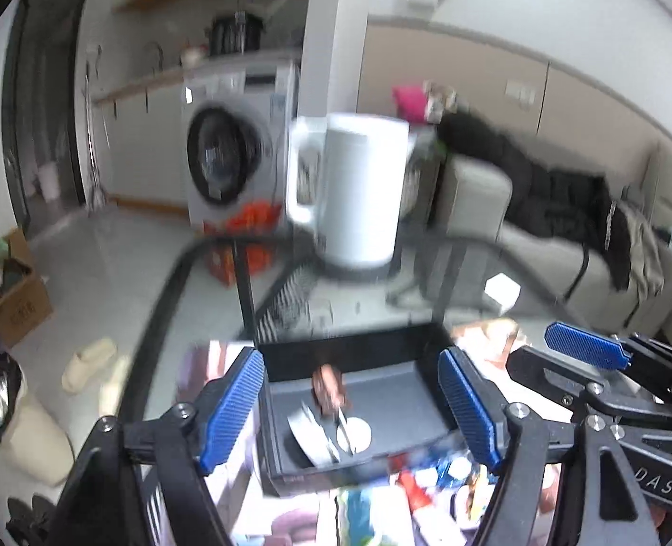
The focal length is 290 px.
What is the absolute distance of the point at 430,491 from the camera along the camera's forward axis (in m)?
0.186

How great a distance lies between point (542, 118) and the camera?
1.146 metres

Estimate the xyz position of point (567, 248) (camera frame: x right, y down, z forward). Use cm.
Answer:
(86.5, -9.4, 84.0)

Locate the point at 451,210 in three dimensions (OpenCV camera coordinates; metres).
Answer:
(0.371, -0.204, 0.876)

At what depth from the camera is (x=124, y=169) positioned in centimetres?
158.1

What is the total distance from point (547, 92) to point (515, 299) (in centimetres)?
150.0

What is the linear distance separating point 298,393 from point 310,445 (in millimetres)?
85

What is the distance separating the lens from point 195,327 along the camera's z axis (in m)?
0.354

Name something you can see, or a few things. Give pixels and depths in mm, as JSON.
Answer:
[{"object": "tall white kettle", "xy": [361, 190], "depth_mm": 423}, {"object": "tilted white tape roll", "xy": [311, 437], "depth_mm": 183}, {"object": "brown-capped small bottle", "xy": [327, 387], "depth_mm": 247}, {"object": "white disc", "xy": [356, 435], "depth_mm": 227}, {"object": "white charger cube", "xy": [501, 292], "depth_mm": 399}, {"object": "packet", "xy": [368, 523], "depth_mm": 151}]

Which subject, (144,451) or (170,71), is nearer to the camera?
(144,451)

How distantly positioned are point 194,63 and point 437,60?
127.8 centimetres

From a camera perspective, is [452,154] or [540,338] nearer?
[540,338]

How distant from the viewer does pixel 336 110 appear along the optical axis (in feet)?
3.796

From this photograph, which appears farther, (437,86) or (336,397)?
(437,86)

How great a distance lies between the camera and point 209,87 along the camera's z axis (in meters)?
1.037

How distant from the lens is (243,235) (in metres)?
0.543

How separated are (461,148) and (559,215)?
47.3 cm

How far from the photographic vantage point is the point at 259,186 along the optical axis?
125.1 centimetres
